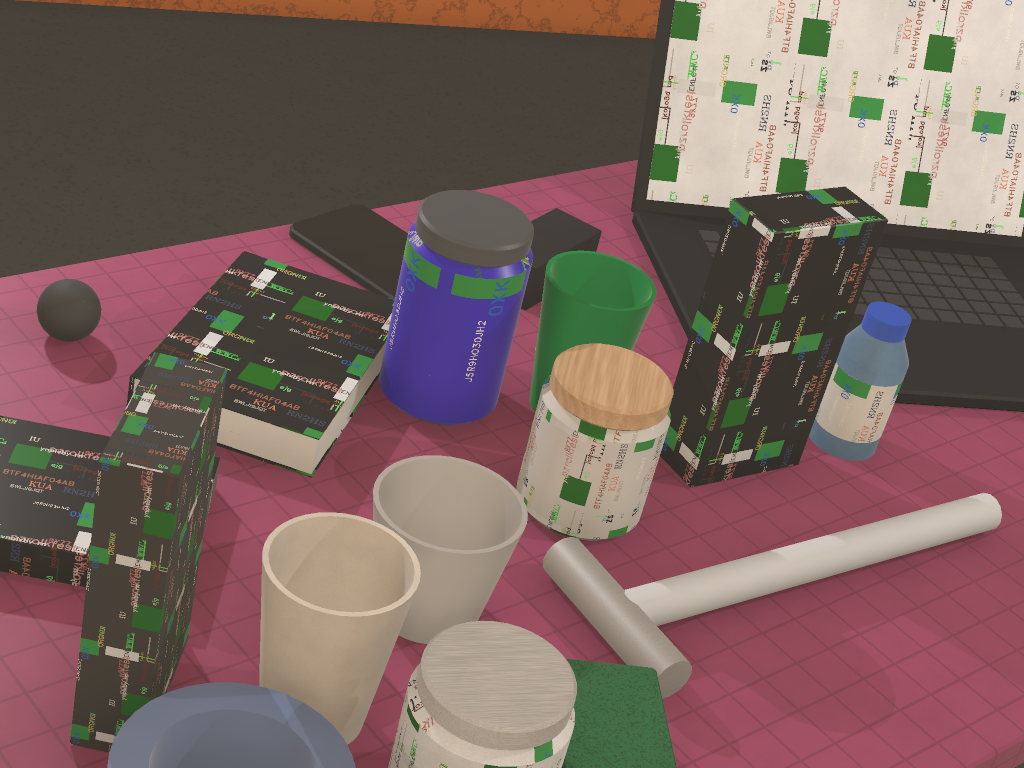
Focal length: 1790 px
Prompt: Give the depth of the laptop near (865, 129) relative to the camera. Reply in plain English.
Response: It's about 1470 mm away.

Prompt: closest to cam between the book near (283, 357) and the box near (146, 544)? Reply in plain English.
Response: Looks like the box.

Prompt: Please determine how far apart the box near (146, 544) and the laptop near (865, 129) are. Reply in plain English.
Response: My estimate is 863 mm.

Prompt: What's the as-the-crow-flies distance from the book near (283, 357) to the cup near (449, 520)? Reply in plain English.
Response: ~186 mm

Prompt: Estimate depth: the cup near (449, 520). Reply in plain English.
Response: Estimated at 1005 mm.

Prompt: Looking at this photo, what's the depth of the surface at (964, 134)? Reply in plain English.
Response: I'd estimate 1493 mm.

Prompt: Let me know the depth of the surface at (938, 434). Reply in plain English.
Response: Maybe 1270 mm.

